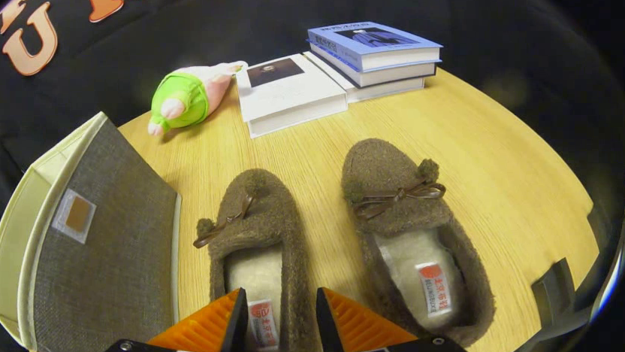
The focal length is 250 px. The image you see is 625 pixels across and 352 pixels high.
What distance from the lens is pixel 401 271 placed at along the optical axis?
15.3 centimetres

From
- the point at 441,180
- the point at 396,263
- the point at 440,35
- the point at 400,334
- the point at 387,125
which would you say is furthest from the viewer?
the point at 440,35

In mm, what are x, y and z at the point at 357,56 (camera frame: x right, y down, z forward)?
(69, -193, 308)

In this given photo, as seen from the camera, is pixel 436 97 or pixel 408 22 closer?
pixel 436 97

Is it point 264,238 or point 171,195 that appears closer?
point 264,238

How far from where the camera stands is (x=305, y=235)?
0.745 ft

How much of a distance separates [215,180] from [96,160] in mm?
168

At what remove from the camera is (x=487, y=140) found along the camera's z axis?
0.291 m

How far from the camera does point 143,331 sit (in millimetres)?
124

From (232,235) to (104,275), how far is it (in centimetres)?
11.0

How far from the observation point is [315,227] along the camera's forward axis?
233 millimetres

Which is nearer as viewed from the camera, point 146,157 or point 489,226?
point 489,226

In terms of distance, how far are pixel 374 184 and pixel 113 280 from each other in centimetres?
22.4

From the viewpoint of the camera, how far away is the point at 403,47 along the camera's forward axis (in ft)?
1.023

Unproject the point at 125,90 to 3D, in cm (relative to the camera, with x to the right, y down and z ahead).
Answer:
(-54.9, -31.3, 54.2)

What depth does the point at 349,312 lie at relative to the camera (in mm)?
106

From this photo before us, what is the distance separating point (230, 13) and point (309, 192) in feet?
2.004

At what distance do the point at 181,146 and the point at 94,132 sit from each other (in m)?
0.238

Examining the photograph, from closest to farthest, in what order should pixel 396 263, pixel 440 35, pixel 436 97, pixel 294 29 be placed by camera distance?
1. pixel 396 263
2. pixel 436 97
3. pixel 294 29
4. pixel 440 35

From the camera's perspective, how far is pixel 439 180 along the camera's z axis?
0.838ft

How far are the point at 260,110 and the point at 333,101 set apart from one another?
0.110 meters

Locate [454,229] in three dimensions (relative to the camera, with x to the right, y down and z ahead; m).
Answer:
(0.104, 0.041, 0.154)

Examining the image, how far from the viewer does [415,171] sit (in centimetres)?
19.3
